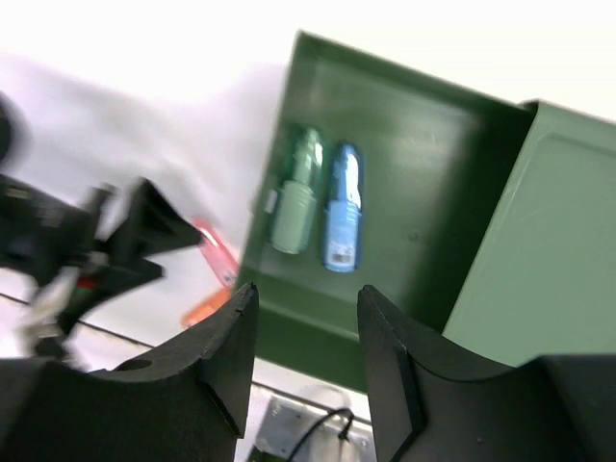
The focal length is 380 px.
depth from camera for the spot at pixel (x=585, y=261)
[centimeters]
approx. 18.4 centimeters
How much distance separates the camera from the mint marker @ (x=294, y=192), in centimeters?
approx. 25.0 centimeters
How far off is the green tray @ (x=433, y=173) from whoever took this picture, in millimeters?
approx. 248 millimeters
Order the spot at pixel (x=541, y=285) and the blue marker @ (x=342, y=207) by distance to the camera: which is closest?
the spot at pixel (x=541, y=285)
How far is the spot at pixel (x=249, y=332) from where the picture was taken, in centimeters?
approx. 12.3 centimeters
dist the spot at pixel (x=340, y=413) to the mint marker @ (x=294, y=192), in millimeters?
approx. 342 millimeters
